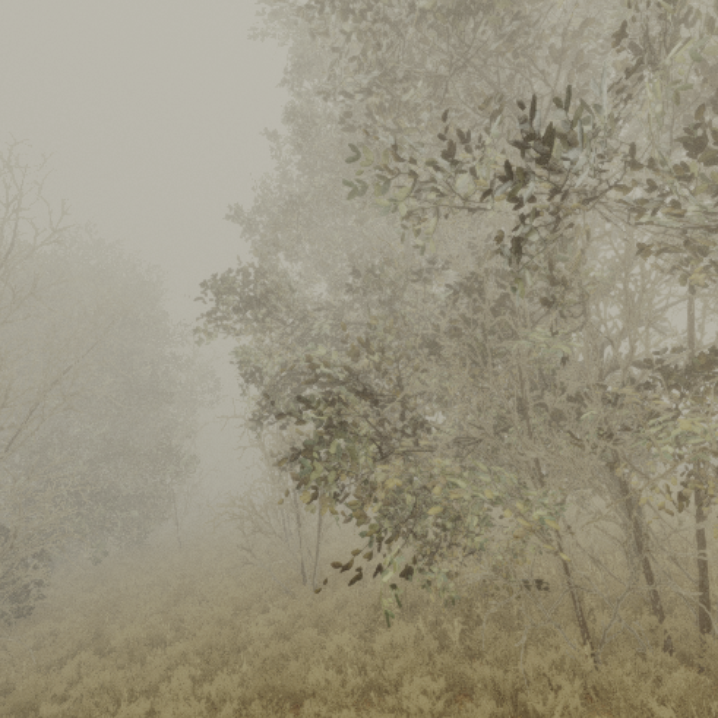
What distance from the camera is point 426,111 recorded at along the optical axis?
273 inches

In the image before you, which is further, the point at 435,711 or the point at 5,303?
the point at 5,303

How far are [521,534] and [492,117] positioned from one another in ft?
14.8

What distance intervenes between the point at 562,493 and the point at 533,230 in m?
4.09

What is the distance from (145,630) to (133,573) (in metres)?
8.12

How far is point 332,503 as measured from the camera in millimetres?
6727

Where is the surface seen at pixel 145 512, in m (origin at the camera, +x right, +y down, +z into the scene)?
(-9.54, 6.87, 22.18)

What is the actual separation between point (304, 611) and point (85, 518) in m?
12.2

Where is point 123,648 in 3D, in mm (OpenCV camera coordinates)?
(-4926, 6090, 10552)

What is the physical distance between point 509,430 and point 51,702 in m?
8.96

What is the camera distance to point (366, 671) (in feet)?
25.5

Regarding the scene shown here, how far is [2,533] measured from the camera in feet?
50.8

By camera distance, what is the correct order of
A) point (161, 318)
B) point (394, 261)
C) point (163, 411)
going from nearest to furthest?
point (394, 261)
point (163, 411)
point (161, 318)

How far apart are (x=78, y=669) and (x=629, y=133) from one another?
15172 mm

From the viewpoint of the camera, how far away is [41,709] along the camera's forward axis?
8.22 meters

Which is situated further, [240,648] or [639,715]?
[240,648]

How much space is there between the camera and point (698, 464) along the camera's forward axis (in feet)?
20.7

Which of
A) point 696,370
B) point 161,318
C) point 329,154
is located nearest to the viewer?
point 696,370

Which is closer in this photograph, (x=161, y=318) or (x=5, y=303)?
(x=5, y=303)

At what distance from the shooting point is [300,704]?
6989 millimetres

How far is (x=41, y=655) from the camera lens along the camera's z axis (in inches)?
436

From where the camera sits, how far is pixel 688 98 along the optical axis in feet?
23.3

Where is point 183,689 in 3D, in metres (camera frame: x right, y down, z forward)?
(-2.65, 5.04, 7.61)
